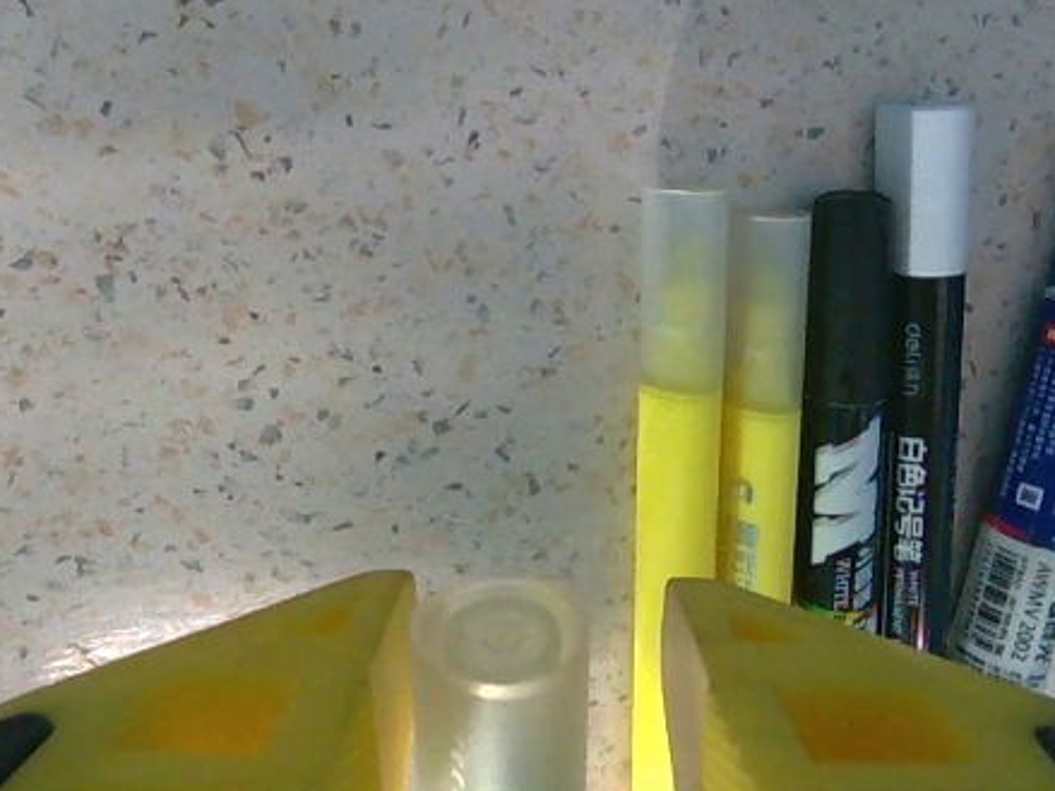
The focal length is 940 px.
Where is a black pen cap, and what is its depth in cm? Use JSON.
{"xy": [849, 222], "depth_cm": 16.7}
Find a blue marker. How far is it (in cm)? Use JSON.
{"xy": [1032, 537], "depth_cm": 18.7}
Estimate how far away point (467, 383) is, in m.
0.165
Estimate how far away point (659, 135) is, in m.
0.165
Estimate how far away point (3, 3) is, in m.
0.133
